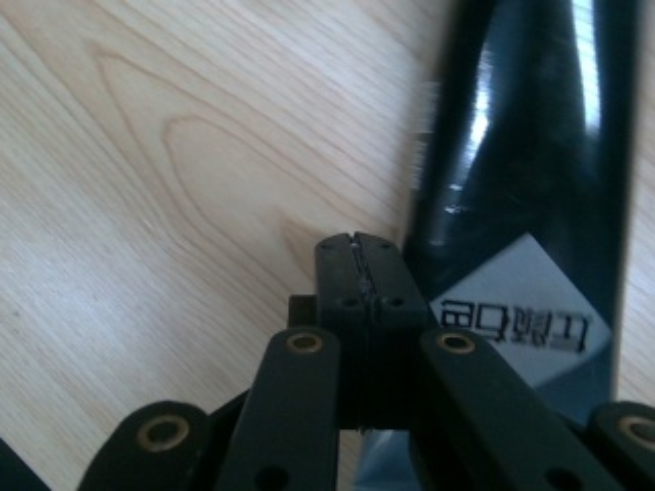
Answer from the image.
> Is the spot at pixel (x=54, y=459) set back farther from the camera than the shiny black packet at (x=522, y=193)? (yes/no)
yes
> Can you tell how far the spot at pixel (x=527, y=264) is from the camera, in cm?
It's about 9.0 centimetres away.
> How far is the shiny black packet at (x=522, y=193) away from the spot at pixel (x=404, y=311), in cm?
My estimate is 3.6 centimetres.
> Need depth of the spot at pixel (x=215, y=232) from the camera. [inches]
That's 4.7 inches.
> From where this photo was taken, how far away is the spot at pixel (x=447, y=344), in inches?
Close to 2.9 inches.
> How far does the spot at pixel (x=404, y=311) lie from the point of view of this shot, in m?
About 0.076 metres from the camera.
